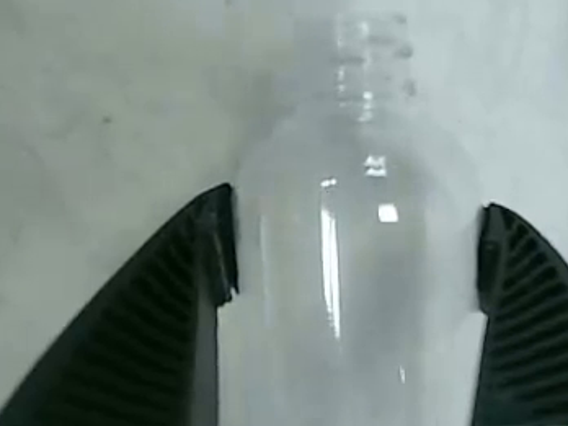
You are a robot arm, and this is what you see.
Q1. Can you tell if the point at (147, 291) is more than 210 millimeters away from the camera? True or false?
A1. false

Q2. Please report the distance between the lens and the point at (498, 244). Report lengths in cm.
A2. about 12.2 centimeters

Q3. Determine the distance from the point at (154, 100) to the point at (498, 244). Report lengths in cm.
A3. about 7.9 centimeters

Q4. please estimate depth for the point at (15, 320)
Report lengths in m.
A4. about 0.177 meters

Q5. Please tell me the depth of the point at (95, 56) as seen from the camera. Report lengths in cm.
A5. about 15.8 centimeters

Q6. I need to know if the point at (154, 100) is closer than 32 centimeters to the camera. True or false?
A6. true

